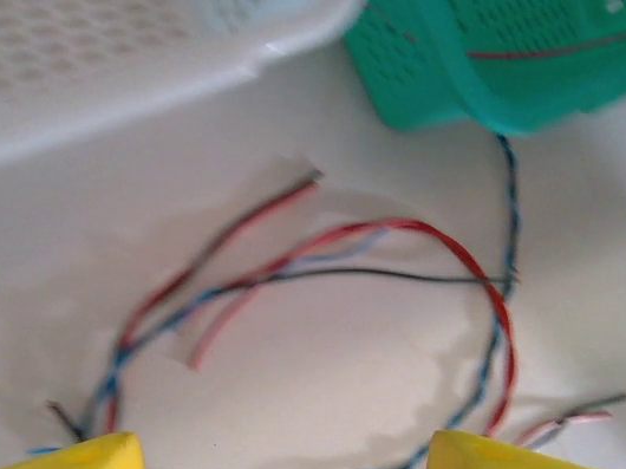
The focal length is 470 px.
> Which side of the image centre is crowded by the white basket seen at [6, 79], right or left?
Left.
> If this photo were cropped to just its left half, would most of the teal basket seen at [423, 85] survive the crop?
No.
